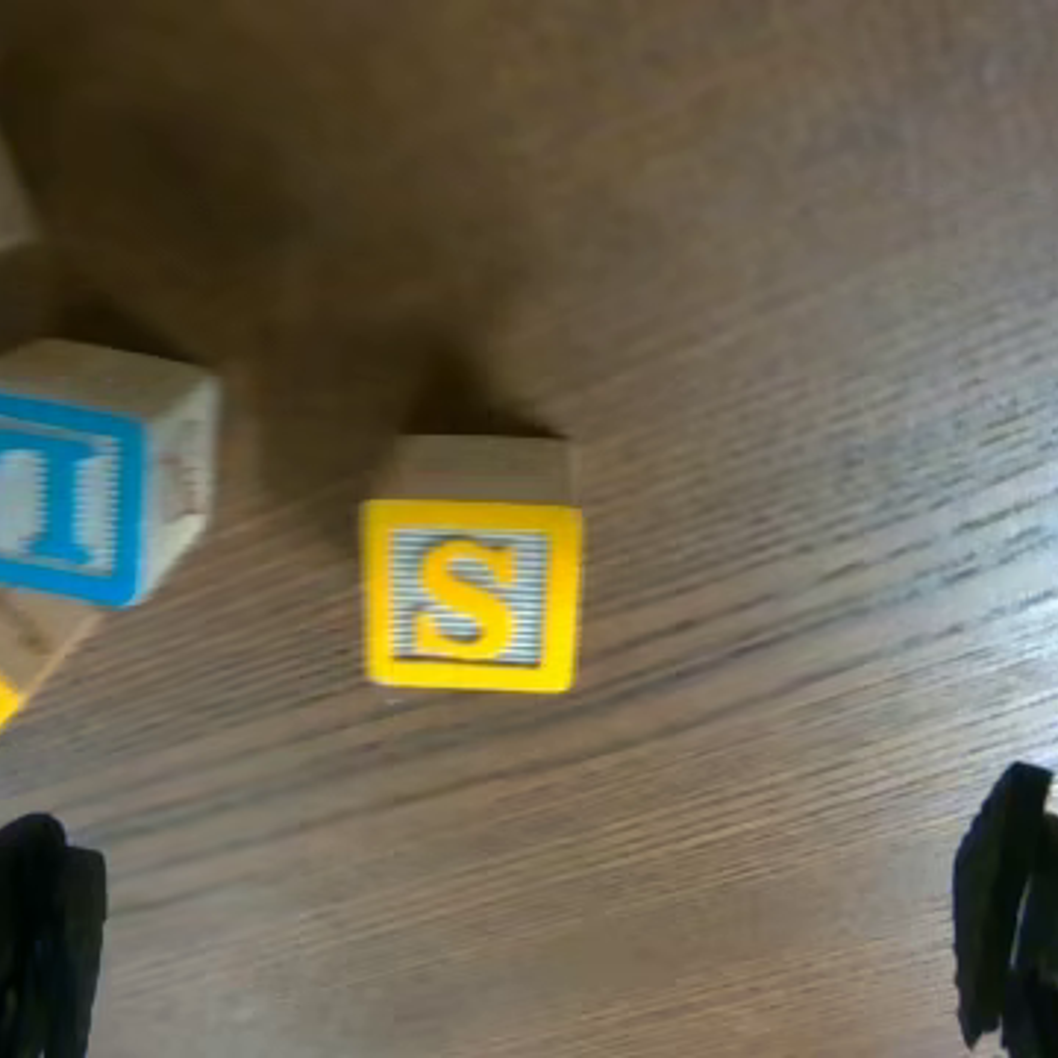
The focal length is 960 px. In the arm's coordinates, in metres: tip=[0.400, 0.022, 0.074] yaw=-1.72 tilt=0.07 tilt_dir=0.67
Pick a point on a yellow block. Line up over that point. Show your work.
Yellow block: pixel (471, 562)
Going straight down, the gripper lands at: (497, 628)
Error right in the picture ≈ -0.005 m
Error up in the picture ≈ 0.010 m
Picture right, in the arm's axes = (cos(yaw), sin(yaw)) = (cos(-1.72), sin(-1.72)) = (-0.149, -0.989)
Picture up, in the arm's axes = (-sin(yaw), cos(yaw)) = (0.989, -0.149)
Move = error right × picture right + error up × picture up = -0.005 × (-0.149, -0.989) + 0.010 × (0.989, -0.149) = (0.011, 0.003) m
New position = tip + move = (0.400, 0.022) + (0.011, 0.003) = (0.411, 0.025) m
Length of the move = √(0.011² + 0.003²) = 0.011 m
Already lined up (within 0.02 m)? 0.011 < 0.02, so yes
